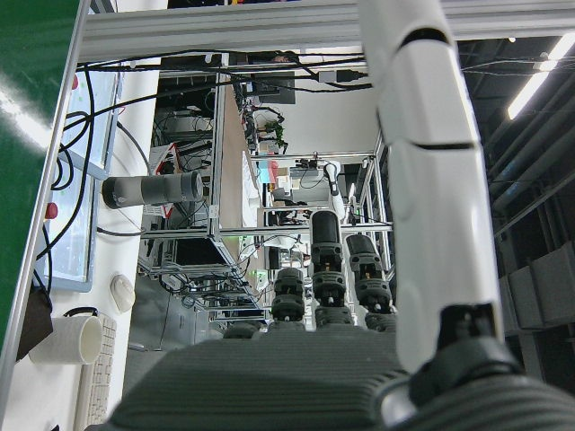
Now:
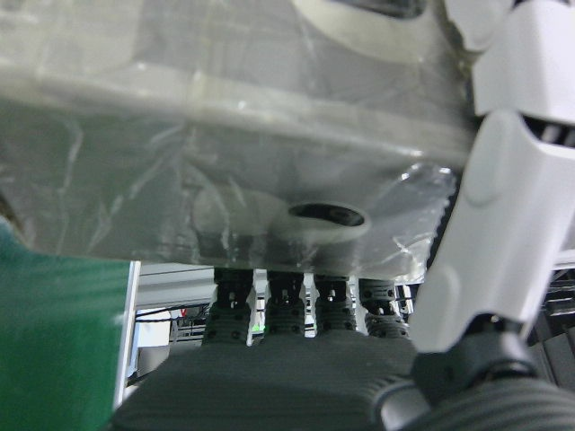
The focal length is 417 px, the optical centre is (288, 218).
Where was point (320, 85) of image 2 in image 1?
out of view
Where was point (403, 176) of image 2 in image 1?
out of view
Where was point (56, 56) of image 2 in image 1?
out of view
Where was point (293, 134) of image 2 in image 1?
out of view
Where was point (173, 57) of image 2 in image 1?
out of view
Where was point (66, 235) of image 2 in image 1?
out of view
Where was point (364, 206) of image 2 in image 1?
out of view
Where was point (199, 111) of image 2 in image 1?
out of view
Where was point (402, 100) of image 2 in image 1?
out of view
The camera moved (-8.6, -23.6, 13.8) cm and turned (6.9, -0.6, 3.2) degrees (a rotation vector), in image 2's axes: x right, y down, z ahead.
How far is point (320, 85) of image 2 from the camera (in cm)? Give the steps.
In image 1: out of view, so can't triangulate
Depth by eye ≈ 9.5 cm
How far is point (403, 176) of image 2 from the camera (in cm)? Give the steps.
In image 1: out of view, so can't triangulate
Depth by eye ≈ 10.0 cm
